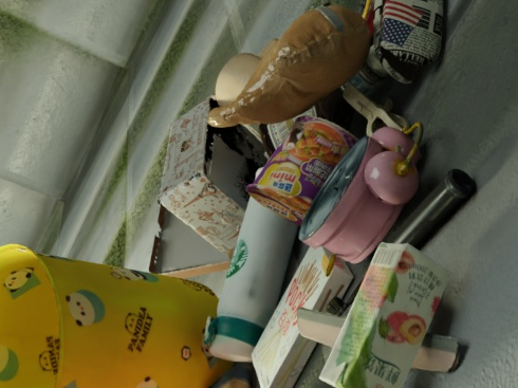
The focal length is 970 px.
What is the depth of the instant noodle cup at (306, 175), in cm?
103.1
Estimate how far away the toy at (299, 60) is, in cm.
103.6
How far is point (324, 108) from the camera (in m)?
1.084
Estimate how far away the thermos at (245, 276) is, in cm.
111.2
